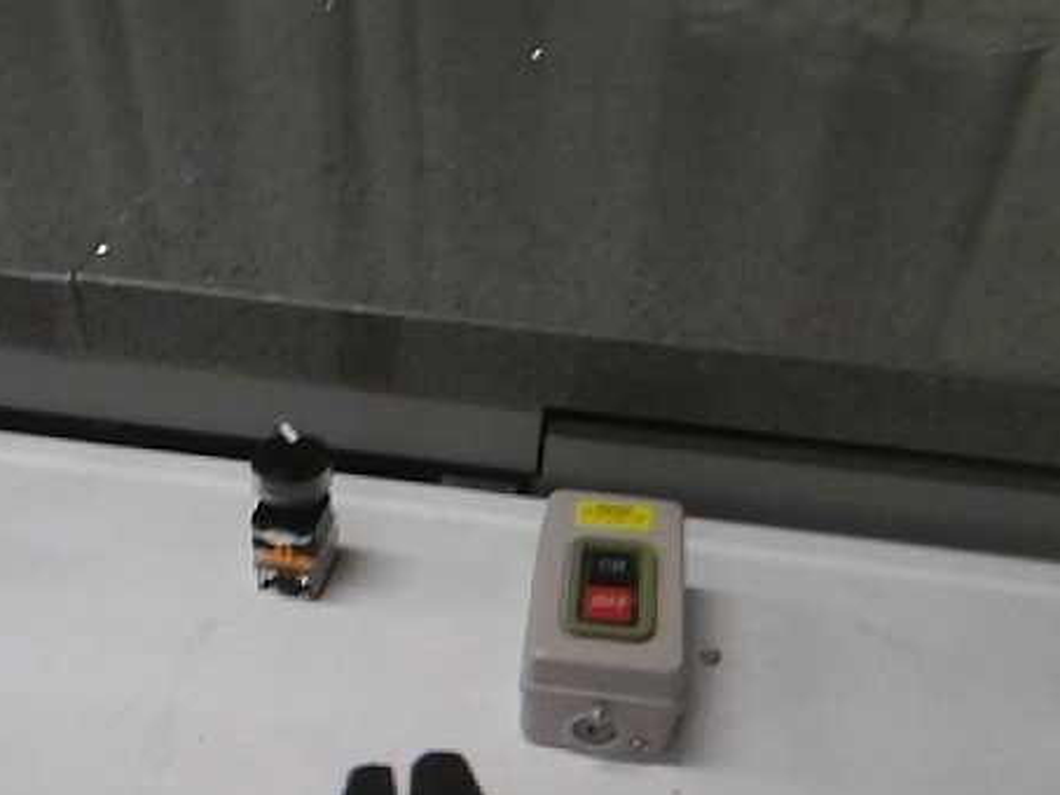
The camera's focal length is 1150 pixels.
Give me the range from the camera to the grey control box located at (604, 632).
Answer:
0.419 metres
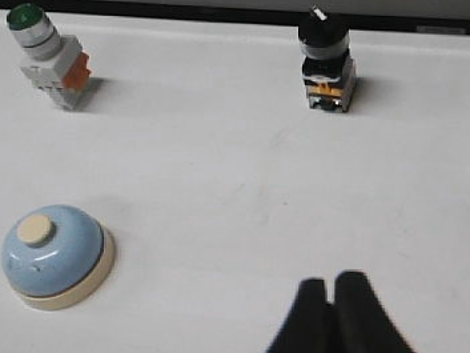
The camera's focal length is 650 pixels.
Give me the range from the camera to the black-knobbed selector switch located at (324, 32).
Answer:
0.430 metres
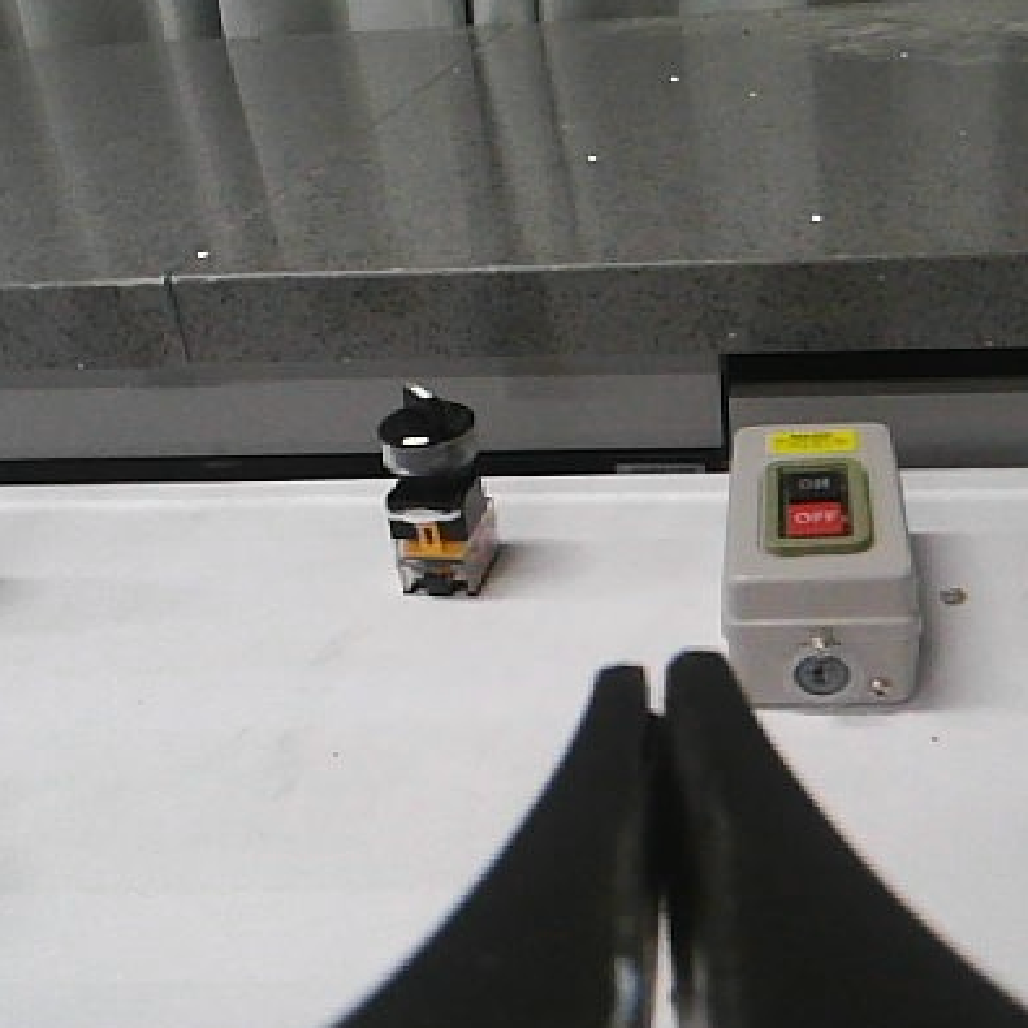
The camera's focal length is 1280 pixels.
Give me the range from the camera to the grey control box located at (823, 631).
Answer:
0.381 metres
